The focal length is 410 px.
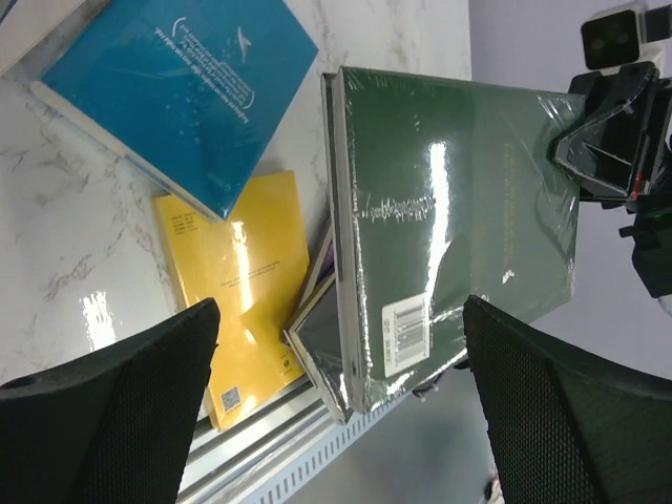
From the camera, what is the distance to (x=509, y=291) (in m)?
0.25

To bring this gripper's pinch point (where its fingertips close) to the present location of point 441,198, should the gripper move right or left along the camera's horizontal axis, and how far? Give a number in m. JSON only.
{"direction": "right", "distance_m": 0.050}

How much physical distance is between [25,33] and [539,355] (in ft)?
1.10

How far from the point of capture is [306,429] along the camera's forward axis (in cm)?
47.0

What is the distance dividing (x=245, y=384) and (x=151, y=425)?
12.03 inches

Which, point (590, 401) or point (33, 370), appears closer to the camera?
point (590, 401)

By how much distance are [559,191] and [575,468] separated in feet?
0.79

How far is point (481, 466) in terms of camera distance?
35.19 inches

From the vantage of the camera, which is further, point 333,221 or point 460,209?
point 460,209

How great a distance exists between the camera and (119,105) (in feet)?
0.90

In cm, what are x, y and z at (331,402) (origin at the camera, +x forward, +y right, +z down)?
(43.0, -1.1, 15.7)

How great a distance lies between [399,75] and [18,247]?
0.857 feet

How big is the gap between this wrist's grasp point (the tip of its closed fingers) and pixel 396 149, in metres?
0.07

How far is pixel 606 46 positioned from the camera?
13.08 inches

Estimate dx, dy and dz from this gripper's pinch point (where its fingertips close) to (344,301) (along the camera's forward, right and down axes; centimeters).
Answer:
(3.1, 0.3, 0.3)

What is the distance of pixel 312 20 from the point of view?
0.45 meters

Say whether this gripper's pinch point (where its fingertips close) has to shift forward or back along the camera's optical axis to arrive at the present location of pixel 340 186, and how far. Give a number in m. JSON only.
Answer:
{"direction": "forward", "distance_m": 0.019}

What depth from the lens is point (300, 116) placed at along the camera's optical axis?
447 millimetres

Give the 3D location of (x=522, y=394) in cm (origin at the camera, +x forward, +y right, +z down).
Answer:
(9.7, 4.3, 3.3)

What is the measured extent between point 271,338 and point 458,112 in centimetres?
28.8

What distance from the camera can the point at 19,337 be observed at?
26.7 centimetres

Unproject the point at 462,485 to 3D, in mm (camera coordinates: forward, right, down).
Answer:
(818, 242, 467)

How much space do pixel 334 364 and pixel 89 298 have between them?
0.23m

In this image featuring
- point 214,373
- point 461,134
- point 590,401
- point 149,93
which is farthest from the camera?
point 214,373

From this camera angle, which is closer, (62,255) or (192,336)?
(192,336)

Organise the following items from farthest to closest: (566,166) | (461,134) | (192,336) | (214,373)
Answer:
1. (214,373)
2. (566,166)
3. (461,134)
4. (192,336)

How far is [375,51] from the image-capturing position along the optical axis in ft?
1.79
